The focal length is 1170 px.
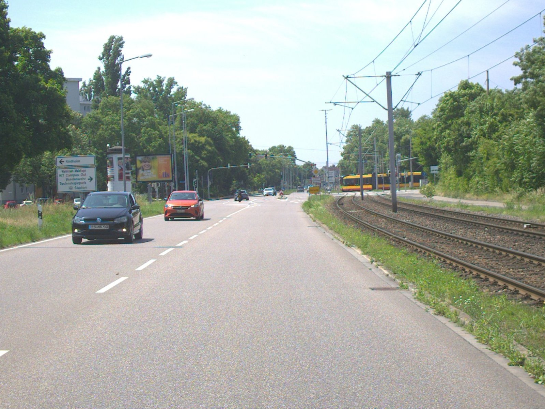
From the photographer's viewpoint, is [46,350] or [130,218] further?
[130,218]

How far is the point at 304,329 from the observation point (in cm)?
1250

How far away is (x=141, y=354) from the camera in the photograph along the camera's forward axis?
10.7 metres

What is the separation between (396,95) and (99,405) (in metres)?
54.3

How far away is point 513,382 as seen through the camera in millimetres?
9240

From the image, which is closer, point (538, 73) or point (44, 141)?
point (538, 73)

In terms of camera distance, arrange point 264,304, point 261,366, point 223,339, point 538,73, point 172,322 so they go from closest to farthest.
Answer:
point 261,366
point 223,339
point 172,322
point 264,304
point 538,73

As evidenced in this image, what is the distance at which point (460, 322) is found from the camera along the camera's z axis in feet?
42.8

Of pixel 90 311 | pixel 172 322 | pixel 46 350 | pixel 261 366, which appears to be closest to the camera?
pixel 261 366

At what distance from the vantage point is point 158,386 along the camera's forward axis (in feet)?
29.2

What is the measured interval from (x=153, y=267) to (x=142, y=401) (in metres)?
14.2

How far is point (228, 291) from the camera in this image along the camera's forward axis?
17338mm

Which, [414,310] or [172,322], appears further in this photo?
[414,310]

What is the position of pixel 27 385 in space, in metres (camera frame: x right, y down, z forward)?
(-1.91, 1.40, 9.07)

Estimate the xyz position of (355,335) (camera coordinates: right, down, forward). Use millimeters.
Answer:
(867, 1353, 12176)

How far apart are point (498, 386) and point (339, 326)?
13.3ft

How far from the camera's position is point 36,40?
246 ft

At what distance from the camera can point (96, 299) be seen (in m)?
16.2

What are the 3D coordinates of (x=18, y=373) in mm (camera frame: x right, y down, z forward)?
(-2095, 1381, 9599)

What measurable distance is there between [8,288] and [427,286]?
6438 mm

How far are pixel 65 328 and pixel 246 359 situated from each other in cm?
314

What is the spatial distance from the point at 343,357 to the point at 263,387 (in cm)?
172

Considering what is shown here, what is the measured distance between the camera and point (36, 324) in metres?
13.1
